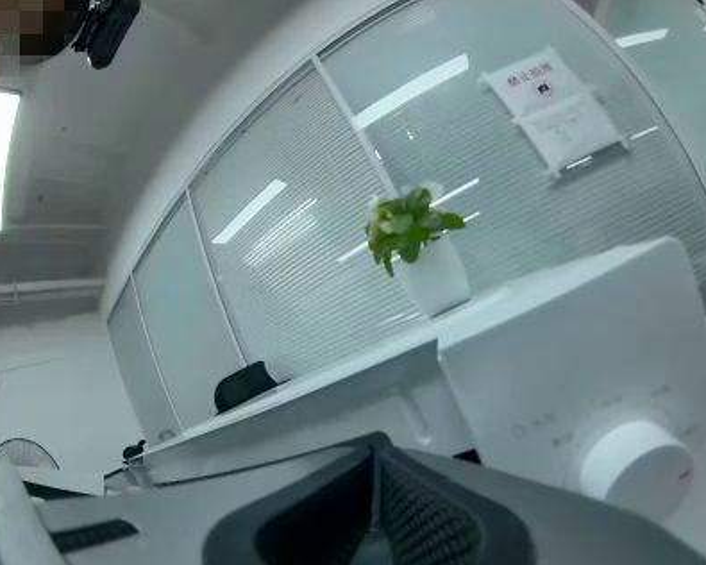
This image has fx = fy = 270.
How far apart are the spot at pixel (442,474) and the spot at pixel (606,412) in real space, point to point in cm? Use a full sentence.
The vector from the spot at pixel (442,474) to the spot at pixel (606,412) has a length of 5.9cm.
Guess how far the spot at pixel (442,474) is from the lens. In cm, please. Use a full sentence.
From the lens, the spot at pixel (442,474) is about 7.0cm away.
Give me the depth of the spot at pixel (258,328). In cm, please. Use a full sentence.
The camera sees the spot at pixel (258,328) at a depth of 131.7cm.
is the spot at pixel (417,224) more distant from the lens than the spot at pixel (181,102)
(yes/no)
No.
